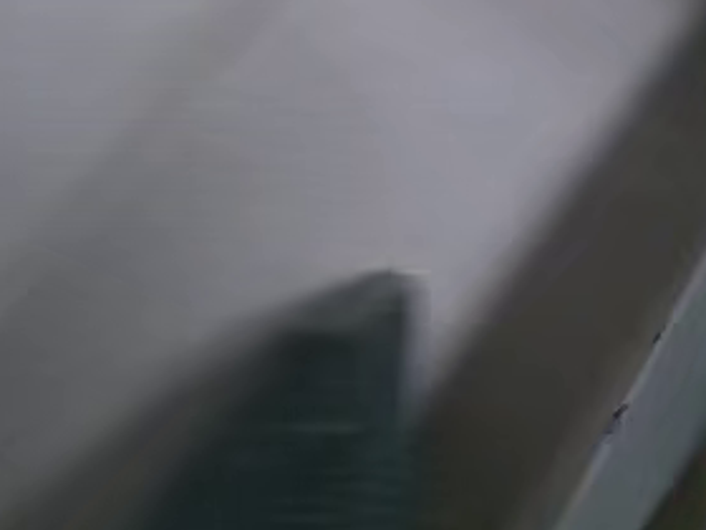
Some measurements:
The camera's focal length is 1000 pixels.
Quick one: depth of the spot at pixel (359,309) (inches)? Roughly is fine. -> ~4 in
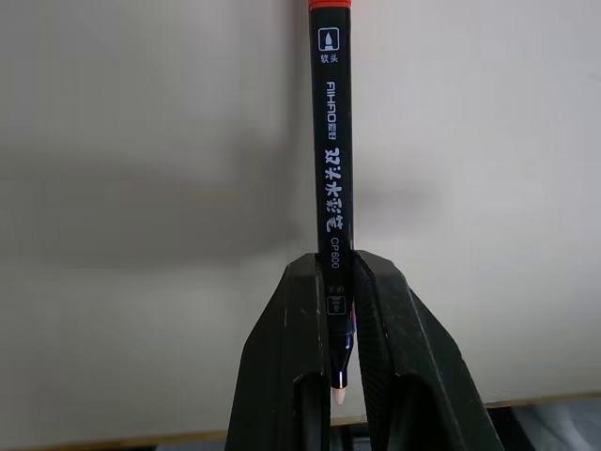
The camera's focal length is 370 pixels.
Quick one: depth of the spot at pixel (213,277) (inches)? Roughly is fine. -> ~5 in
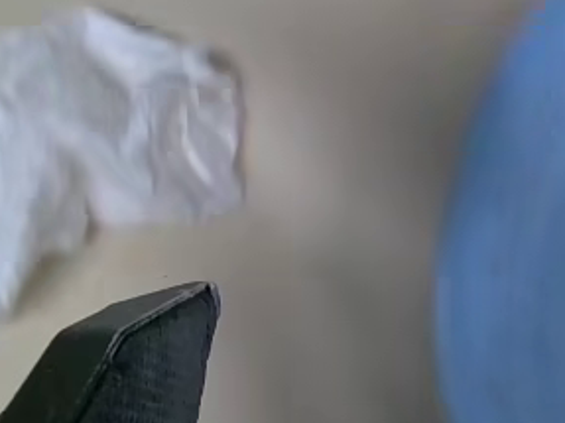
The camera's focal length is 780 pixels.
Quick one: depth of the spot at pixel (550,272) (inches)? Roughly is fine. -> ~6 in
